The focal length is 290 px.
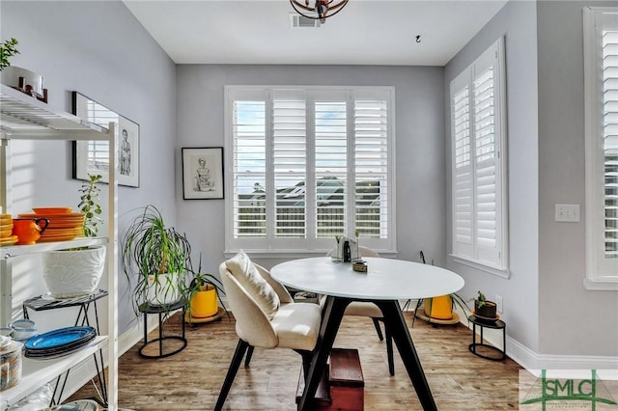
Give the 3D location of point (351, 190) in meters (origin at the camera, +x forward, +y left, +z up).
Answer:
(3.32, -0.49, 0.17)

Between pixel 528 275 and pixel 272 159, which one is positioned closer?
pixel 528 275

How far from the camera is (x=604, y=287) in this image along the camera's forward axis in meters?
2.00

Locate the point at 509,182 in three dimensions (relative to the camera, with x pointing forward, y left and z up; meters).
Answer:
(2.35, -1.64, 0.19)

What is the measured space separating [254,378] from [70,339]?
116 cm

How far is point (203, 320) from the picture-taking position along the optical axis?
2.85 meters

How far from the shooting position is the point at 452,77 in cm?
321

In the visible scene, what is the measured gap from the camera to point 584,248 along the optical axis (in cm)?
203

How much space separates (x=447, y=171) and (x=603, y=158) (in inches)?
54.8

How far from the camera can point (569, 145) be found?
2.03 meters

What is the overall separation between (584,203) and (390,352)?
173 centimetres

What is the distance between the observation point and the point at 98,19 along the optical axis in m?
2.08

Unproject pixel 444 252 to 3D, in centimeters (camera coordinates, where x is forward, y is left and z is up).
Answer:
(336, -159, -55)

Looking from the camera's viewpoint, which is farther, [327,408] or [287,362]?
[287,362]

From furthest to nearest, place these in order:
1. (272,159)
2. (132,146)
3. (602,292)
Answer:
(272,159)
(132,146)
(602,292)

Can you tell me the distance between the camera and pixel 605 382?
1.96 metres

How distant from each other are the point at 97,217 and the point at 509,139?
322 centimetres

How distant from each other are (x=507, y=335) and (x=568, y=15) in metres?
2.44

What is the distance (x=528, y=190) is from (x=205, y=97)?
129 inches

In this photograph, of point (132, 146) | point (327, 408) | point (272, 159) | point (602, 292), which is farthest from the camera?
point (272, 159)

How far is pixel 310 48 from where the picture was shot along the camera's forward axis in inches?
118

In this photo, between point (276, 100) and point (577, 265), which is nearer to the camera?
point (577, 265)

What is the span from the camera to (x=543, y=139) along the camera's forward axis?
2.05 meters
